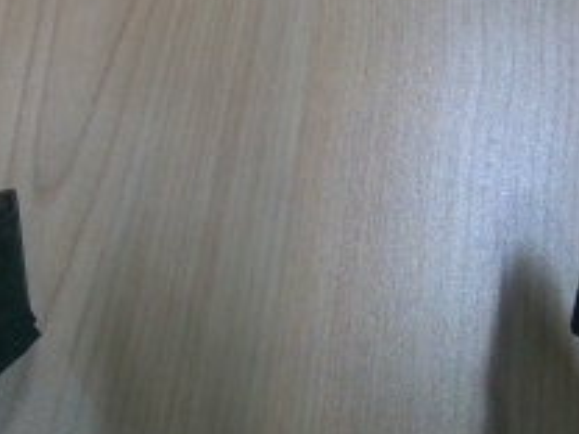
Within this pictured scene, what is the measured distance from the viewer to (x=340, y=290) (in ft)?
0.363

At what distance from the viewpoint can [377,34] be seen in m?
0.124

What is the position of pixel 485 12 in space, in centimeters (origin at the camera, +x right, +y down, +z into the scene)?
(4.0, -4.2, 12.5)

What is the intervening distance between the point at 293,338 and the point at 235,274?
16 millimetres

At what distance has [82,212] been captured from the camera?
114 mm

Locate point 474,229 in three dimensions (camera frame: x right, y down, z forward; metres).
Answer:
(0.034, 0.002, 0.114)

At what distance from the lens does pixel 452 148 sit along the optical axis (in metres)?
0.118

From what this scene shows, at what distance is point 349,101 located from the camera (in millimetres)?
120

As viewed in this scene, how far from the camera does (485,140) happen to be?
11.8 centimetres

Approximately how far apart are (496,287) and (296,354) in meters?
0.038

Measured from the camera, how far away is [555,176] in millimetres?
116

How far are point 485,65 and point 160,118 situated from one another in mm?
66

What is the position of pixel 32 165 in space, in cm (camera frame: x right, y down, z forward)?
(-5.1, -1.0, 11.7)

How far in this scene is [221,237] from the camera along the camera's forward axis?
11.3 cm

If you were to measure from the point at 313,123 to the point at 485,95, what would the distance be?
1.35 inches

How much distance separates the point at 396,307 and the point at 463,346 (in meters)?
0.013

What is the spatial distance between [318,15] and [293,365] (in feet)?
0.232

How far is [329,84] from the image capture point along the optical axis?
0.397 feet
